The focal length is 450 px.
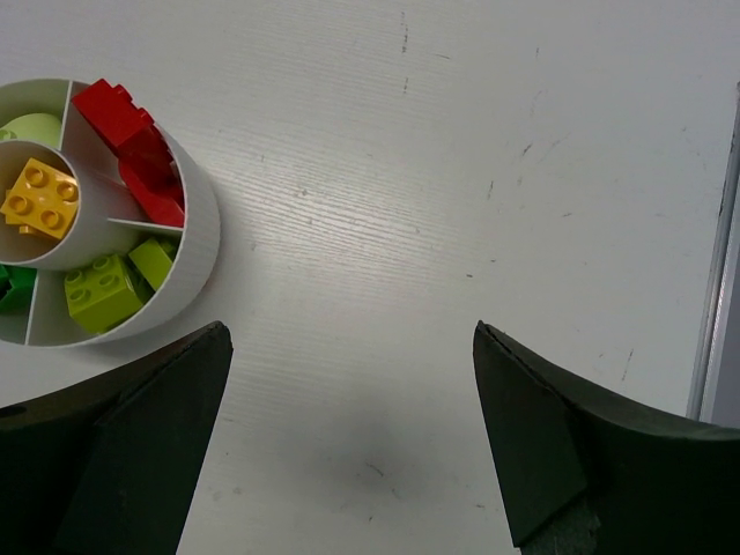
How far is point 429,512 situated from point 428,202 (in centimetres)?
23.4

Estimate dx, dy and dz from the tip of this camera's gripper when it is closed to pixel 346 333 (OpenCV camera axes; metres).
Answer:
(-0.012, 0.020, 0.191)

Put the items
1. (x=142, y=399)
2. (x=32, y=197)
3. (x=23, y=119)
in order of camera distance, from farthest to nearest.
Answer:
1. (x=23, y=119)
2. (x=32, y=197)
3. (x=142, y=399)

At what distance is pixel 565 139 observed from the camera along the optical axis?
0.355 m

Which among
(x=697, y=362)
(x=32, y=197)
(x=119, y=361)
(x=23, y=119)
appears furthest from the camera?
(x=697, y=362)

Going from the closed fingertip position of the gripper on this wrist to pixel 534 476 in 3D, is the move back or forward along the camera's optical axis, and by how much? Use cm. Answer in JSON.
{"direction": "back", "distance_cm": 5.2}

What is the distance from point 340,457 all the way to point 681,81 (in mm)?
402

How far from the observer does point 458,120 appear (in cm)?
35.1

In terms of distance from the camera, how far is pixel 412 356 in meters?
0.342

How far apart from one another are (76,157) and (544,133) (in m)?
0.322

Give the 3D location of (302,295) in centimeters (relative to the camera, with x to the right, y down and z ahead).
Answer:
(-5.1, 0.8, 34.0)

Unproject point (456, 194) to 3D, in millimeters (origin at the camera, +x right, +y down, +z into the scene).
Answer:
(66, -69, 349)

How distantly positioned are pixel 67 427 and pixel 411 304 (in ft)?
0.934

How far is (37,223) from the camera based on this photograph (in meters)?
0.226

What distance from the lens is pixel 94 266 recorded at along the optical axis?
0.248 metres

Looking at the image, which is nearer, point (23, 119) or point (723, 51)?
point (23, 119)

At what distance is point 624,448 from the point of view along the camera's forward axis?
0.209 ft

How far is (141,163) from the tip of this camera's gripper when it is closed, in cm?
17.4

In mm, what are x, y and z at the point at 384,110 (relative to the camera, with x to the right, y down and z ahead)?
(11, -134, 349)

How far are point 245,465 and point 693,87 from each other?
460mm

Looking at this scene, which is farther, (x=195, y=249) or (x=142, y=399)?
(x=195, y=249)

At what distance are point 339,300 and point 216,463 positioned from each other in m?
0.150

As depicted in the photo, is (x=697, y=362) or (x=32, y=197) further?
(x=697, y=362)

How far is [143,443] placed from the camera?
0.309 feet

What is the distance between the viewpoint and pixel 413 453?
1.113 feet

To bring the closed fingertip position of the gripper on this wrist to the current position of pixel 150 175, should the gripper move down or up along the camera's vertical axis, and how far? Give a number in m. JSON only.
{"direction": "up", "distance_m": 0.080}

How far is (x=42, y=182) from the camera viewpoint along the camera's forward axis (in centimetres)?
22.4
